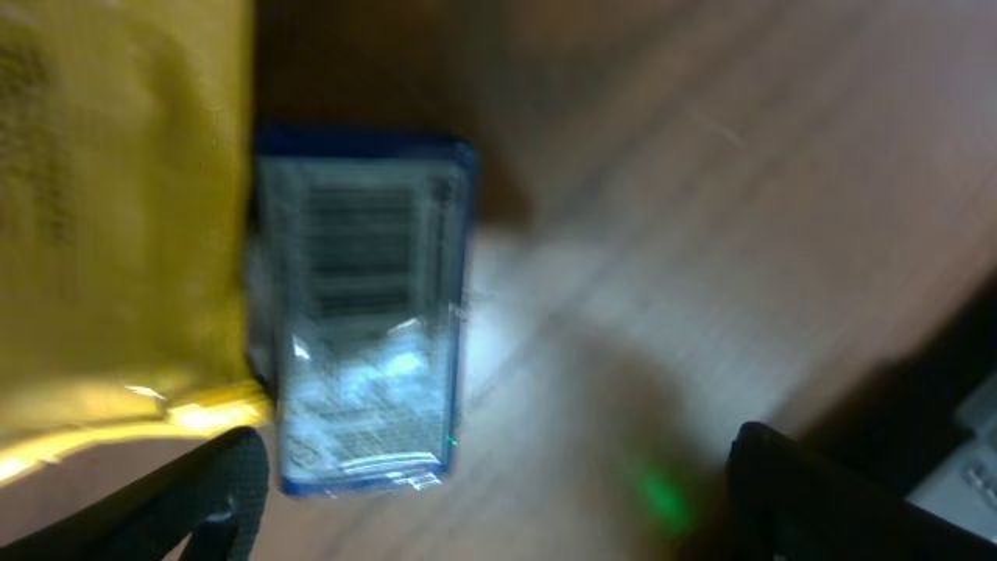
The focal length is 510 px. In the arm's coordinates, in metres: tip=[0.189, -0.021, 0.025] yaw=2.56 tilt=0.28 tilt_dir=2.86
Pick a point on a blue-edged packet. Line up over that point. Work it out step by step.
Blue-edged packet: pixel (359, 312)
Where the gripper would land: (470, 406)
Gap right in the picture ≈ -0.022 m
Gap up in the picture ≈ 0.026 m
Picture right, in the arm's axes = (cos(yaw), sin(yaw)) = (cos(2.56), sin(2.56)) = (-0.836, 0.549)
Picture up, in the arm's axes = (-sin(yaw), cos(yaw)) = (-0.549, -0.836)
Move = gap right × picture right + gap up × picture up = -0.022 × (-0.836, 0.549) + 0.026 × (-0.549, -0.836) = (0.004, -0.034) m
Goal = tip + move = (0.189, -0.021) + (0.004, -0.034) = (0.193, -0.055) m
Distance to move = √(0.004² + (-0.034)²) = 0.034 m
Lined up already (within 0.02 m)? 0.034 ≥ 0.02, so no
